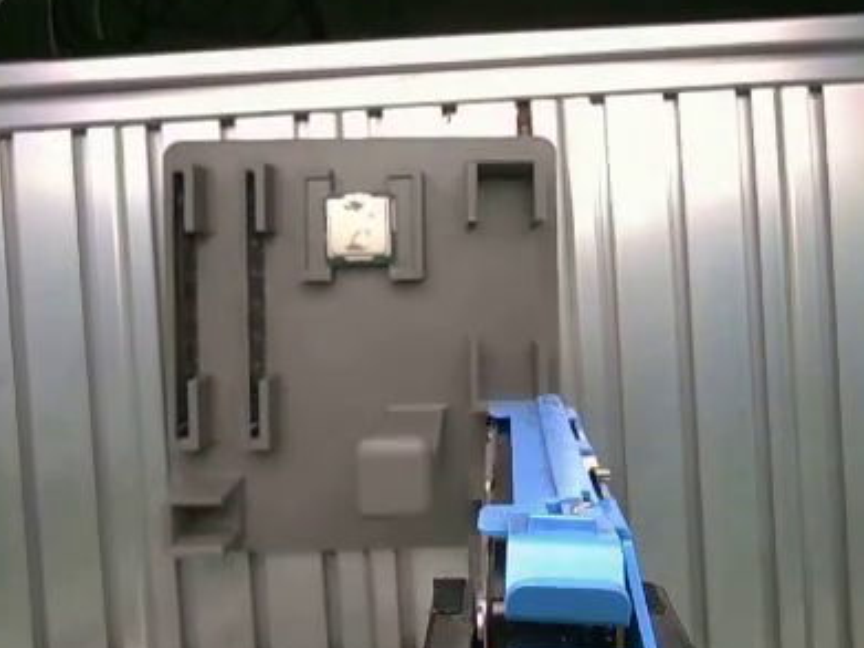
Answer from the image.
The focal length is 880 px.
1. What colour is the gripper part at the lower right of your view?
Bright blue
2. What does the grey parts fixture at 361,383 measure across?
20.1 cm
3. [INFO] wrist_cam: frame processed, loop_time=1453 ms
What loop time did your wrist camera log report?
The log reported a loop time of 1453 ms.
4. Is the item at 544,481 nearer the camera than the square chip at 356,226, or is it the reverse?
The item at 544,481
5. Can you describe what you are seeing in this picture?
A grey fixture holding a square silvery chip and two long thin dark parts sits on a ribbed metal surface, with part of a gripper reaching in from the bottom.
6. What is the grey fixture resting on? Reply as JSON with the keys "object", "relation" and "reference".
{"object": "grey fixture", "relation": "on", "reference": "ribbed metal surface"}
